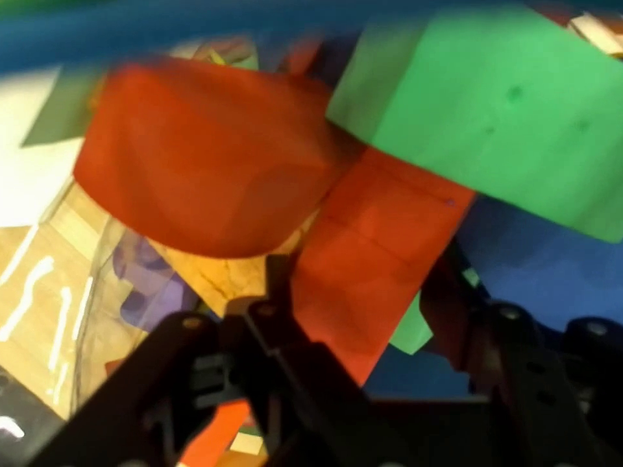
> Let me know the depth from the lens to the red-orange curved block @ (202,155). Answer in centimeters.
~10.5 centimeters
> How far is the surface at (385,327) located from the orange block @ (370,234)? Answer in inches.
~1.2 inches
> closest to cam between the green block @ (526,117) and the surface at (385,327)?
the green block @ (526,117)
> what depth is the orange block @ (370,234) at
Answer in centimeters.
~13.6 centimeters
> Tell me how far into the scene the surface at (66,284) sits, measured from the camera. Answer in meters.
~0.389 meters
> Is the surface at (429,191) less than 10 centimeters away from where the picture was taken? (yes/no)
no
